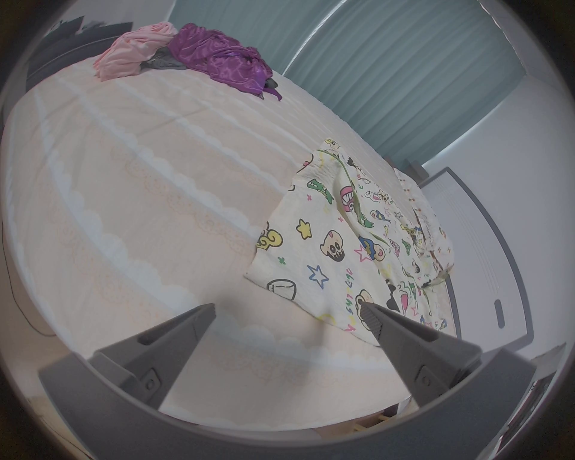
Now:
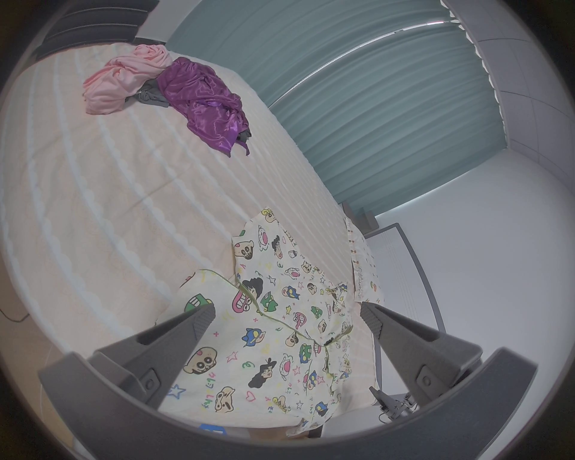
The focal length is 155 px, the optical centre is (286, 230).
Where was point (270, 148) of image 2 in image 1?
[299, 99]
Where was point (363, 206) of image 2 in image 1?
[406, 157]
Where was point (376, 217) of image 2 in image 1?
[424, 166]
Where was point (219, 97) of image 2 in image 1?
[236, 47]
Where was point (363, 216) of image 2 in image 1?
[409, 167]
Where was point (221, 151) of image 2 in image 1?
[252, 93]
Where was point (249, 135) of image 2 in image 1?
[275, 84]
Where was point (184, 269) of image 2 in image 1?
[241, 180]
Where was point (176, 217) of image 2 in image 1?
[221, 134]
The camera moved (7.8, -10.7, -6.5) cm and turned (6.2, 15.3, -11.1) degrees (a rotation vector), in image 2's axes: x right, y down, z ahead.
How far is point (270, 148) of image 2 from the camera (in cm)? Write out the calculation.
In image 1: (299, 99)
Lens distortion: too large to triangulate
Depth ≈ 67.9 cm
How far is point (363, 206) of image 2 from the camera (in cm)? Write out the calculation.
In image 1: (406, 157)
Lens distortion: too large to triangulate
Depth ≈ 173.2 cm
